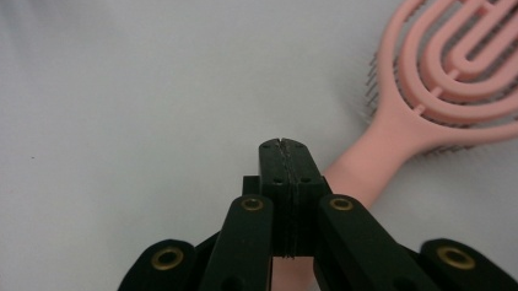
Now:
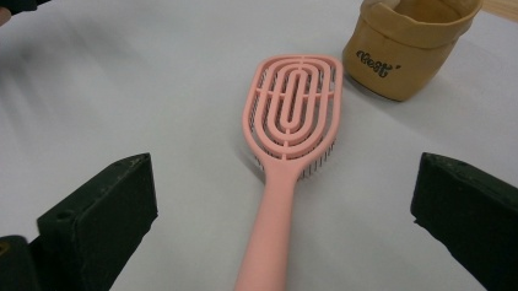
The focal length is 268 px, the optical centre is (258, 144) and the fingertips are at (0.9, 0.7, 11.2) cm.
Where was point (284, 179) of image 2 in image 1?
[398, 139]
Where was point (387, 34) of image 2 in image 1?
out of view
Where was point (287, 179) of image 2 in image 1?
[403, 143]
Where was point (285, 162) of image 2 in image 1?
[416, 118]
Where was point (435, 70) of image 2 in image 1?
out of view
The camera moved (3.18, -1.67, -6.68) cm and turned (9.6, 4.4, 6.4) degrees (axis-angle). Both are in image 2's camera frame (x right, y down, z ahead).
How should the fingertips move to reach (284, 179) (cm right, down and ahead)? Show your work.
In image 1: (398, 139)
Lens distortion: small
Corrected for the turn = (398, 139) rotated by (-9.6, -4.4, -6.4) degrees = (375, 169)
Shift in x = 375 − 284 = 91 px
Pixels from centre = 375 − 258 = 117 px
Depth = (focal length × move right − pixels from centre × move ahead) / shift = (268 × 3.18 − 117 × (-6.68)) / 91 = (852.24 − (-781.56)) / 91 = 1633.8 / 91 = 18.0 cm
Right of the camera = (x − centre x) × depth / focal length = (284 − 258) × 18.0 / 268 = 1.7 cm
Down from the camera = (y − centre y) × depth / focal length = (179 − 144) × 18.0 / 268 = 2.4 cm
Offset = (right, down, depth) − fingertips = (1.7, 2.4, 18.0) − (0.9, 0.7, 11.2) = (0.8, 1.7, 6.8) cm
Would closing now pinch that exact spot? no
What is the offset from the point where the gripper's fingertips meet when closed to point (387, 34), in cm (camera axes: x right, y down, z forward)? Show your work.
In image 1: out of view, so can't triangulate
Depth by eye ≈ 19.7 cm
Right of the camera = (x − centre x) × depth / focal length = (387 − 258) × 19.7 / 268 = 9.5 cm
Down from the camera = (y − centre y) × depth / focal length = (34 − 144) × 19.7 / 268 = -8.1 cm
Offset = (right, down, depth) − fingertips = (9.5, -8.1, 19.7) − (0.9, 0.7, 11.2) = (8.6, -8.8, 8.5) cm
Would closing now pinch that exact spot? no
